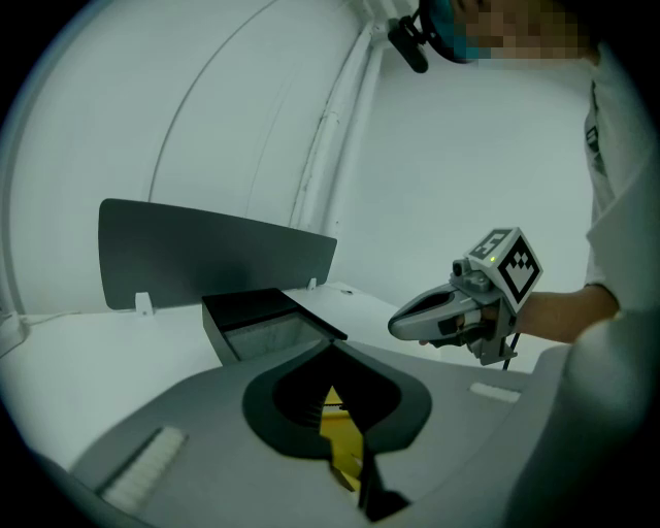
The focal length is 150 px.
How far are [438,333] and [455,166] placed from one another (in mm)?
922

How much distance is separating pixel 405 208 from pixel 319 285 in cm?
60.2

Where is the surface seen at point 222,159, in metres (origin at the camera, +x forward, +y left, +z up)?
(0.362, 0.329, 0.317)

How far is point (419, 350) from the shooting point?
17.14 inches

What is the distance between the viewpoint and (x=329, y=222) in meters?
0.776

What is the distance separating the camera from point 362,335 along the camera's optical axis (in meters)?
0.452

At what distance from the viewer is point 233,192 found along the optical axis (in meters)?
0.430

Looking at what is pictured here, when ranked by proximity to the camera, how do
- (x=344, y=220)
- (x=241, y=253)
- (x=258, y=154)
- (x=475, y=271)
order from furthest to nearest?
(x=344, y=220) → (x=258, y=154) → (x=241, y=253) → (x=475, y=271)

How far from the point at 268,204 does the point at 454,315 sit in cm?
62.0

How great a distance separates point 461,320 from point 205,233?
483mm

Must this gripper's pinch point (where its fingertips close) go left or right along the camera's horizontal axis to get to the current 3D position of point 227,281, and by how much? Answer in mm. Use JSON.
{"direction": "left", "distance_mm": 298}

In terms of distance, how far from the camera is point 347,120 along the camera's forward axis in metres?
0.709

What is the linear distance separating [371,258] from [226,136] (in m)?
0.824

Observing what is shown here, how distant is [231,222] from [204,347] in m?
0.292

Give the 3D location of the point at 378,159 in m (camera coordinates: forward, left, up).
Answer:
(0.768, -0.273, 0.595)

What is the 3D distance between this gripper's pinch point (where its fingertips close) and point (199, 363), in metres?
0.284

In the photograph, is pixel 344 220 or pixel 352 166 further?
pixel 344 220

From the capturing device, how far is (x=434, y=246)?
693mm

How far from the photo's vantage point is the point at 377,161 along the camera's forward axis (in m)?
0.771

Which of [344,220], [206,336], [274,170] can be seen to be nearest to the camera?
[206,336]

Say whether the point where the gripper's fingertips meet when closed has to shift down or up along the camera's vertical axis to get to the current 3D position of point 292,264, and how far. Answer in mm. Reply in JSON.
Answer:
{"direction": "up", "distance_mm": 50}

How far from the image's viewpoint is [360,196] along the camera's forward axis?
84.0 centimetres

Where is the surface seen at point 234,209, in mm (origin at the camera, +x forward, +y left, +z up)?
(453, 319, 179)

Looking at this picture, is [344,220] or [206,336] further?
[344,220]

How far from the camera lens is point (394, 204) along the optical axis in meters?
0.759

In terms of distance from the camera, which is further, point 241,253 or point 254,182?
point 254,182

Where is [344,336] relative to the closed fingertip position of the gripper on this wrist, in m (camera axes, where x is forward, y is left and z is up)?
(0.193, -0.021, -0.097)
